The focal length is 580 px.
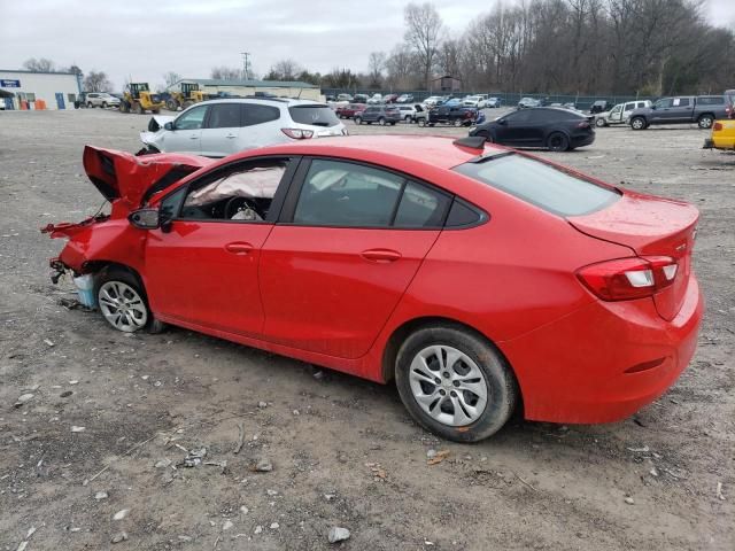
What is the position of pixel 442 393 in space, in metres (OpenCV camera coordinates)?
(0.41, 0.64, 3.14)

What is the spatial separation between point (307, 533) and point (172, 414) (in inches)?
54.4

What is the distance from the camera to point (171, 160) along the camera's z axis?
5.30 meters

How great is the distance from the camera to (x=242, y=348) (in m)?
4.50

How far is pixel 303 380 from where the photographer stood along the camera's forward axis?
3.99 metres

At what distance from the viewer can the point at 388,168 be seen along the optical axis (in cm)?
329

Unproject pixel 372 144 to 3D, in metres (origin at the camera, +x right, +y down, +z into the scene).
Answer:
(0.03, -0.82, 3.64)

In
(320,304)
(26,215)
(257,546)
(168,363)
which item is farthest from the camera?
(26,215)

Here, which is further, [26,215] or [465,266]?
[26,215]

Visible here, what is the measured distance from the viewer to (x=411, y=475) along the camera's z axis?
2.95m

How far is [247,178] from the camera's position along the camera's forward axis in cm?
424

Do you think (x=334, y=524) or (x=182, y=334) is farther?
(x=182, y=334)

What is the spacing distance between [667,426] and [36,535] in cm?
328

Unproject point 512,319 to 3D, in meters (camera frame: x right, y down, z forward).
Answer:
(0.69, 0.21, 2.78)

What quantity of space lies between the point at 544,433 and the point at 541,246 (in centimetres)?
118

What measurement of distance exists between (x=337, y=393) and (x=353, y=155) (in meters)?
1.53

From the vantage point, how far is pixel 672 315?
2.84m

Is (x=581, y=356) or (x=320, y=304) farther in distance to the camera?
(x=320, y=304)

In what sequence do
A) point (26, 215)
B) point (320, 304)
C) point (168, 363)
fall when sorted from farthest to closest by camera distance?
point (26, 215) → point (168, 363) → point (320, 304)

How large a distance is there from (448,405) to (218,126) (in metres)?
9.97

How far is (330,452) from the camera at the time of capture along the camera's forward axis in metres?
3.16

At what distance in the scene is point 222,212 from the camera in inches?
173

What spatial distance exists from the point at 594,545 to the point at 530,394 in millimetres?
717
